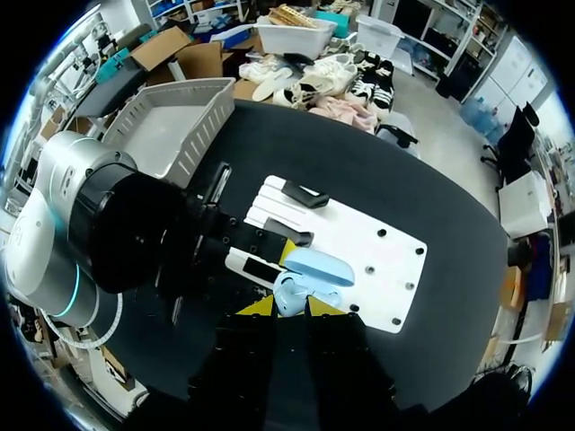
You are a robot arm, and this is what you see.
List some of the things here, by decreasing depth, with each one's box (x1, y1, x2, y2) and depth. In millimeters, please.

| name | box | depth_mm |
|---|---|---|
| black and white sneaker | [344, 74, 376, 107] | 606 |
| black and white sneaker | [367, 78, 394, 121] | 595 |
| white shoe | [273, 75, 333, 110] | 574 |
| gray plastic basket | [102, 78, 234, 189] | 349 |
| white mounting plate | [226, 176, 428, 333] | 263 |

